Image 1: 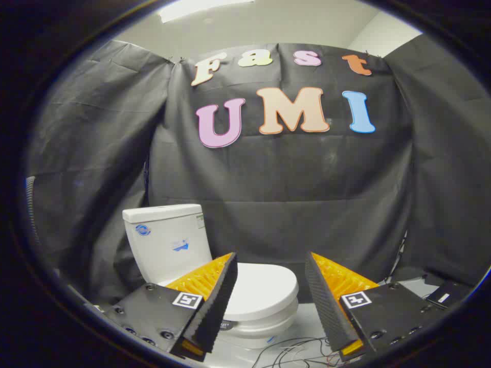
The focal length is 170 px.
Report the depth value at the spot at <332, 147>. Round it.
I'd say 27 inches.

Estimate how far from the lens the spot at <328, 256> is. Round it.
Its depth is about 28 inches.

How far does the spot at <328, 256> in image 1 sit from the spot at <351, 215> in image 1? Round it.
About 11 inches apart.

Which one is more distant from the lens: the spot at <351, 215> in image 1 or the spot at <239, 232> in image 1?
The spot at <239, 232> in image 1, I'd say.

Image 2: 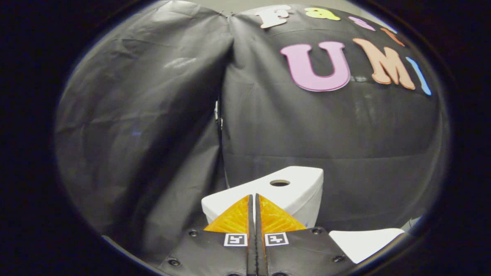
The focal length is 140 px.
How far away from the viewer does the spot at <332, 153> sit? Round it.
Close to 18 inches.

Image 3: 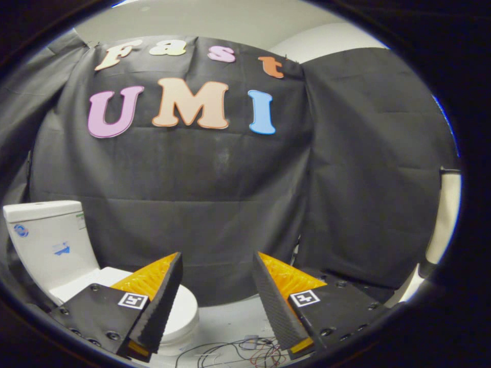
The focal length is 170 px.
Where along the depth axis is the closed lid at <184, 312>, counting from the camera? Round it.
The camera is 9 inches from the closed lid at <184, 312>.

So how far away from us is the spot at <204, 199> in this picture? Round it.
That's 28 inches.

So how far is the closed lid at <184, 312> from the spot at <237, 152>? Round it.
I'd say 28 inches.

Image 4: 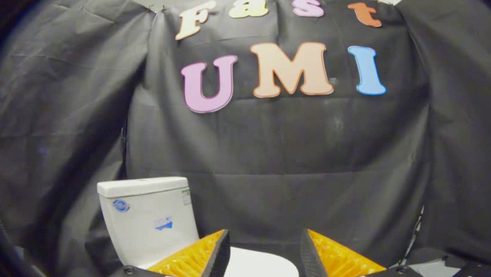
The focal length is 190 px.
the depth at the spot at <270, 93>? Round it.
The spot at <270, 93> sits about 31 inches away.

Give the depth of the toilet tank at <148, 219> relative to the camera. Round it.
The camera is 20 inches from the toilet tank at <148, 219>.

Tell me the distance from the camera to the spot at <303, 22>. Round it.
31 inches.

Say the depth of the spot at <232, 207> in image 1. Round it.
33 inches or so.

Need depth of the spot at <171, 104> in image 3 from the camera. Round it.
Roughly 24 inches.

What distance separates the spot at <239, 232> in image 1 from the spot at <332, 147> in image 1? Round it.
Best guess: 26 inches.

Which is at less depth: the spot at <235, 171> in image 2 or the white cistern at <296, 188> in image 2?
The white cistern at <296, 188> in image 2 is nearer.

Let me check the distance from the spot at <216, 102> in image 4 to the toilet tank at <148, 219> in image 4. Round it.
About 24 inches apart.

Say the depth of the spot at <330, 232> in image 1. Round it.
Roughly 28 inches from the viewpoint.

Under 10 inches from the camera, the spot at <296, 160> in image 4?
no

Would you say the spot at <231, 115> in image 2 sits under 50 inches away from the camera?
yes

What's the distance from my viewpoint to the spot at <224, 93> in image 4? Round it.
It's roughly 33 inches from the lens.

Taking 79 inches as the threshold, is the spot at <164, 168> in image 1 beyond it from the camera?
no

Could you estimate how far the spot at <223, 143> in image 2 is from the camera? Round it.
About 27 inches from the camera.

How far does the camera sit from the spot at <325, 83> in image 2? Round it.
About 17 inches.

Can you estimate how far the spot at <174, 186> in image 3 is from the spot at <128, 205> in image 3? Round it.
Looks like 9 inches.

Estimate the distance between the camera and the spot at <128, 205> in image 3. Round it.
I'd say 23 inches.

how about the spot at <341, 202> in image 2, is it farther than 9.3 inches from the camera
yes

